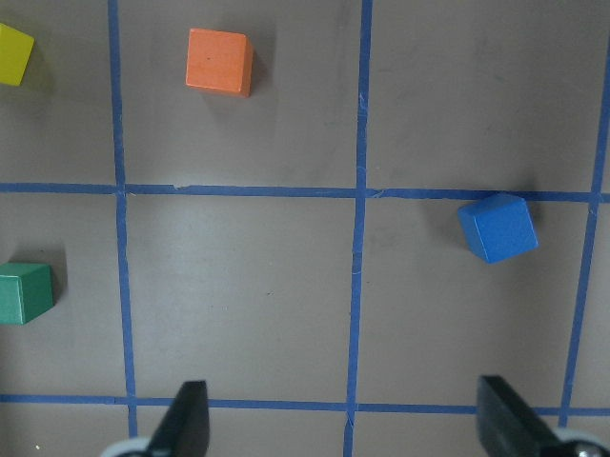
Quick one: lateral offset from the jaws to the green cube at [26, 289]? (Unit: metres)
Answer: 0.286 left
Estimate how much forward motion is left before the fingertips draw level with the green cube at [26, 289]. (Unit: metres) Number only.
Answer: 0.266
